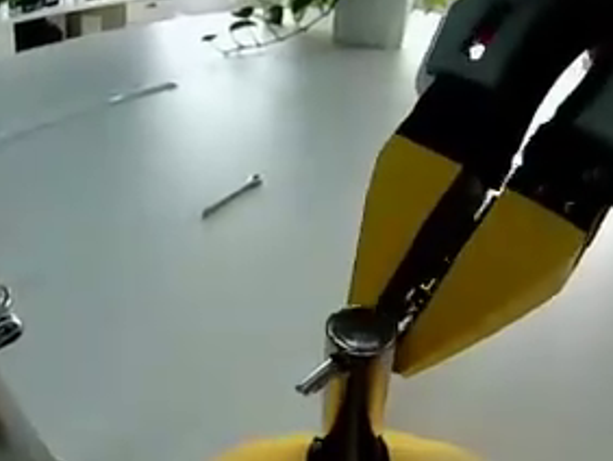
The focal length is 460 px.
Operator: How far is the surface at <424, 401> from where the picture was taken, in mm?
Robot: 143
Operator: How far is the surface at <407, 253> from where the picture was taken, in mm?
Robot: 98
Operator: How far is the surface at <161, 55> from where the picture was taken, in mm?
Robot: 643
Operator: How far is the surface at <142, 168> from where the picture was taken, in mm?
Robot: 290
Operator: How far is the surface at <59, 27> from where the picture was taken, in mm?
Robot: 3252
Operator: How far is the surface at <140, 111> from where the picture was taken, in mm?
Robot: 398
